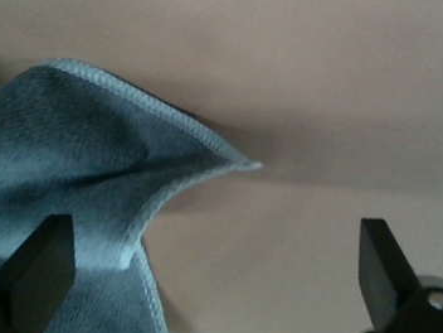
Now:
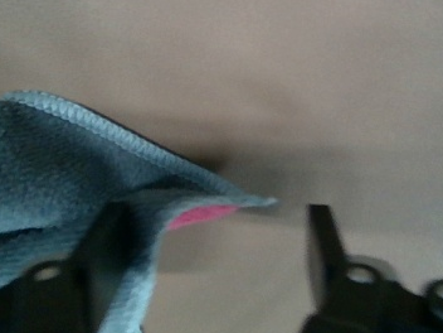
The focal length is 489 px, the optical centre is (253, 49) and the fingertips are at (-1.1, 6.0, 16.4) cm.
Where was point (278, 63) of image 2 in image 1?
[278, 40]
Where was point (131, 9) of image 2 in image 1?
out of view
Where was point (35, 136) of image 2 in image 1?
[69, 95]
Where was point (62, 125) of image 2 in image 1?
[89, 87]
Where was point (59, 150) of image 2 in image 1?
[87, 107]
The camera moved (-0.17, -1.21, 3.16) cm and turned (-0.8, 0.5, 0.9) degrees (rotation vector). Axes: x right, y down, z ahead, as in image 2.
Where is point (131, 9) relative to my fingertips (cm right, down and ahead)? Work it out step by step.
In image 1: out of view, so can't triangulate
Estimated depth ≈ 14.7 cm
Right of the camera = (x - centre x) * depth / focal length = (131 - 253) * 14.7 / 489 = -3.7 cm
Down from the camera = (y - centre y) * depth / focal length = (9 - 49) * 14.7 / 489 = -1.2 cm
Offset = (right, down, depth) - fingertips = (-3.7, -1.2, 14.7) - (-1.1, 6.0, 16.4) = (-2.6, -7.2, -1.7) cm
If I closed now, would that point be between the fingertips? no
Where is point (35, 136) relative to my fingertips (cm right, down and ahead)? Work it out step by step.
In image 1: (69, 95)
Lens distortion: small
Corrected for the turn = (69, 95) rotated by (0.8, -0.5, -0.9) degrees = (65, 91)
Parallax in y = 91 - 136 = -45 px
Pixels from centre = 91 - 49 = 42 px
Depth = (focal length * move down - pixels from centre * move ahead) / parallax = (489 * (-1.21) - 42 * 3.16) / (-45) = (-591.69 - 132.72) / (-45) = -724.41 / (-45) = 16.1 cm
Right of the camera = (x - centre x) * depth / focal length = (35 - 253) * 16.1 / 489 = -7.2 cm
Down from the camera = (y - centre y) * depth / focal length = (136 - 49) * 16.1 / 489 = 2.9 cm
Offset = (right, down, depth) - fingertips = (-7.2, 2.9, 16.1) - (-1.1, 6.0, 16.4) = (-6.1, -3.1, -0.3) cm
If I closed now, would that point be between the fingertips? no
